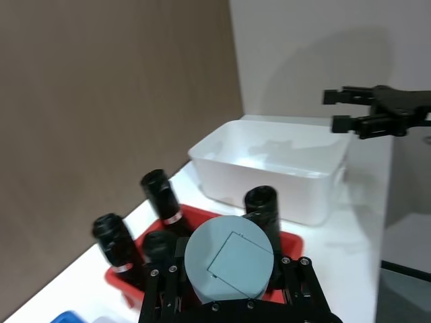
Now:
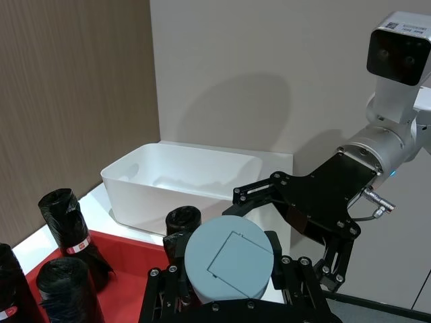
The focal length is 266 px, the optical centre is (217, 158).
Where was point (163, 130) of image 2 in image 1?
[247, 104]
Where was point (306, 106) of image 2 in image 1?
[412, 63]
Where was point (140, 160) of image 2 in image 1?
[223, 138]
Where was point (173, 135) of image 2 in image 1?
[257, 108]
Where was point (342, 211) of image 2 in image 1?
moved
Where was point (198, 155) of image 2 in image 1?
[280, 130]
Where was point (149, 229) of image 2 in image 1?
[233, 203]
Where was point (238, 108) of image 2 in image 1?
[325, 74]
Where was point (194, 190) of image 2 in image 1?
[278, 165]
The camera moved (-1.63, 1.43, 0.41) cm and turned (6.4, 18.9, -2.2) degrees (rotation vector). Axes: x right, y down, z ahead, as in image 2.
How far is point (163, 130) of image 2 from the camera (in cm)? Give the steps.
In image 1: (247, 104)
Lens distortion: small
Without the rotation = (247, 104) rotated by (-6.4, -18.9, 2.2) degrees = (160, 133)
Parallax in x = 160 - 163 = -3 px, too small to triangulate
Estimated depth ≈ 99.6 cm
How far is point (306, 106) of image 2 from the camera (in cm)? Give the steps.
In image 1: (412, 63)
Lens distortion: small
Without the rotation = (412, 63) rotated by (-6.4, -18.9, 2.2) degrees = (299, 112)
Parallax in x = 299 - 306 = -7 px, too small to triangulate
Estimated depth ≈ 85.3 cm
